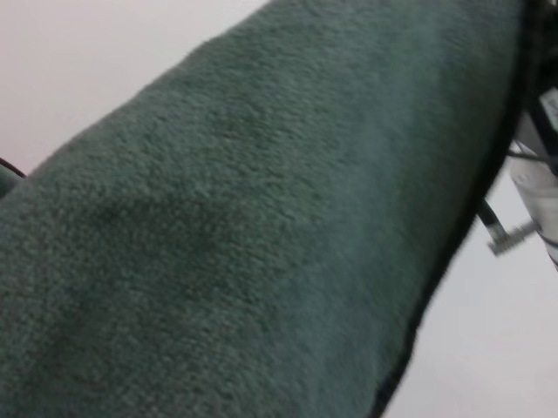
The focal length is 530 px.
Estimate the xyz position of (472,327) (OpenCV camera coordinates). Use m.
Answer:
(0.302, 0.177, 0.809)

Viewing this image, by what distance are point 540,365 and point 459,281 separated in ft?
0.526

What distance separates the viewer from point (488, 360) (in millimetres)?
789

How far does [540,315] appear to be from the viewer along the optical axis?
801mm

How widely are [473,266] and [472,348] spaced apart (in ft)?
0.403

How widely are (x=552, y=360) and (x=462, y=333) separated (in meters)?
0.127

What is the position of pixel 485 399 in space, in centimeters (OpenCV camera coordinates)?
(30.3, 27.0, 76.8)

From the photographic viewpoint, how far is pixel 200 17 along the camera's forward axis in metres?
0.519

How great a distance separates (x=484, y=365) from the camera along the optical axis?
2.583 ft

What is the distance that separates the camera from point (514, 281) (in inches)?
31.99

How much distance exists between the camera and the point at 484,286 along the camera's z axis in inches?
32.25

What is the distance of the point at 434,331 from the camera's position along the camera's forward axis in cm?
81.6

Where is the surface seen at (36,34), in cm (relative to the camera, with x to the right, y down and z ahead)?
(-22.3, -16.7, 50.4)

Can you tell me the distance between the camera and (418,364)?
0.801 metres

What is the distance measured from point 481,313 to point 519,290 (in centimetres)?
6.5

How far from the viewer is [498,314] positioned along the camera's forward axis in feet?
2.655

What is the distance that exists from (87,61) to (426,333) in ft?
1.999
